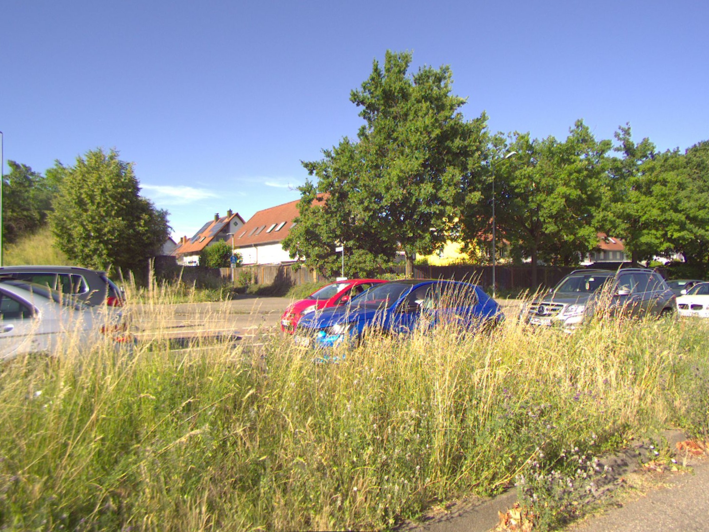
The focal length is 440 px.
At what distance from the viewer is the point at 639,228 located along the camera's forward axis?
34119 millimetres

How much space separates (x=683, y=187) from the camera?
3523 centimetres

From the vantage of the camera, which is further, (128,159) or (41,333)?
(128,159)

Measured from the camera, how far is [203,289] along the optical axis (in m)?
23.4

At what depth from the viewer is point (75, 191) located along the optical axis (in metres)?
20.6

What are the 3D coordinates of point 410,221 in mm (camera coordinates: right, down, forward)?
(3019, -2307, 23803)

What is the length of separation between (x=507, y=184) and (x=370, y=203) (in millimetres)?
11222

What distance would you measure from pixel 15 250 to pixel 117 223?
374 inches

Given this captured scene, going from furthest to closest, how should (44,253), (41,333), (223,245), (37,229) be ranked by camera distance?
1. (223,245)
2. (37,229)
3. (44,253)
4. (41,333)

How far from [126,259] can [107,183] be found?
14.2 feet

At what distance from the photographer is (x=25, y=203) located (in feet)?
93.1

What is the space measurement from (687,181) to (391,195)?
109ft

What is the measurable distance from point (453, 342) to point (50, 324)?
4484 mm

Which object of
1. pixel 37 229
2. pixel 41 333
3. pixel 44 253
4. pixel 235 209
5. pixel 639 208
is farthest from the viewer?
pixel 235 209

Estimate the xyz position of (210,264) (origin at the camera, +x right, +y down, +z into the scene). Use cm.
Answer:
(-1534, -21, 4580)

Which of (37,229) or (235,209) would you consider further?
(235,209)

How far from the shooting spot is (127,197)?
73.4ft

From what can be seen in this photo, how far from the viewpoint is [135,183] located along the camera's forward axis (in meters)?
22.6

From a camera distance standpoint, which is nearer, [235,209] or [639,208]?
[639,208]

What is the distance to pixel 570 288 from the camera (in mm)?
10381

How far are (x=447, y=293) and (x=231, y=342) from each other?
612 cm

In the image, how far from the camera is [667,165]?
37253mm

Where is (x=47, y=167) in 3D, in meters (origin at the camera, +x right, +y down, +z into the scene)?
(-25.64, -7.88, 35.45)
